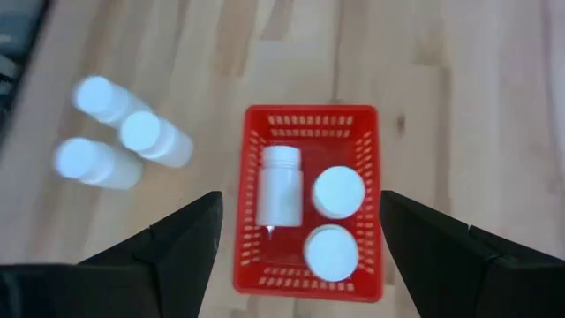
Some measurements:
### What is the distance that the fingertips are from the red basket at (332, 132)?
18.1 cm

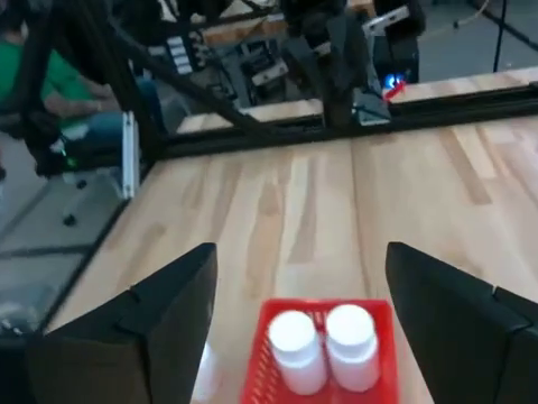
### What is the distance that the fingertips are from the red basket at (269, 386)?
23.9 cm

